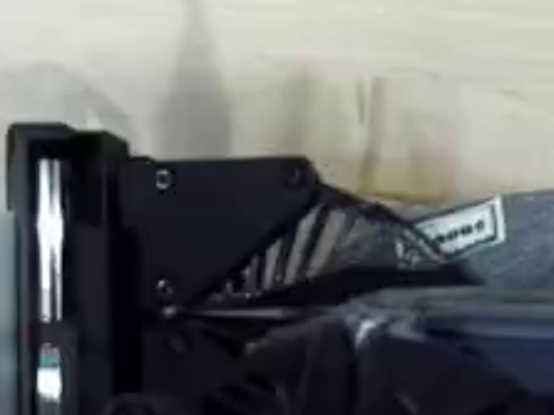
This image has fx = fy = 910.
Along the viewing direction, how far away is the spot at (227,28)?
I'd estimate 382 mm.
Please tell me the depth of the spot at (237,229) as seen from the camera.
246 mm.
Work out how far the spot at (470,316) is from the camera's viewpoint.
228 mm or so.
